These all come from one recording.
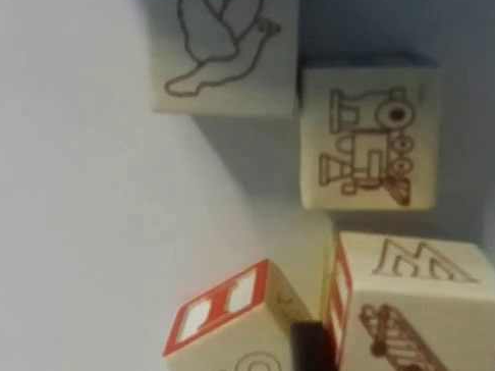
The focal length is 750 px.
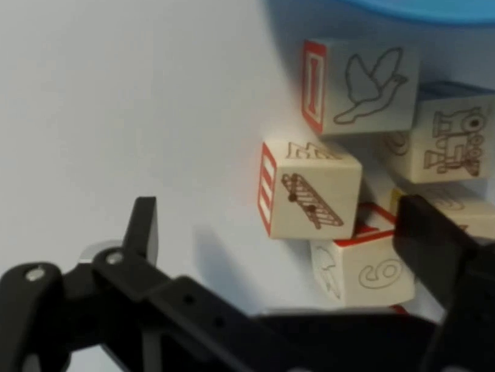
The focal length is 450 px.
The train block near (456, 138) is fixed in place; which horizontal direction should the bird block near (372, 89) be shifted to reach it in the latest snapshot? right
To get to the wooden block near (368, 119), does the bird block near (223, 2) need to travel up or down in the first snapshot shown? down
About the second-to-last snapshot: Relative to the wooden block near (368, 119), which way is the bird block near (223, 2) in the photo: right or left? left
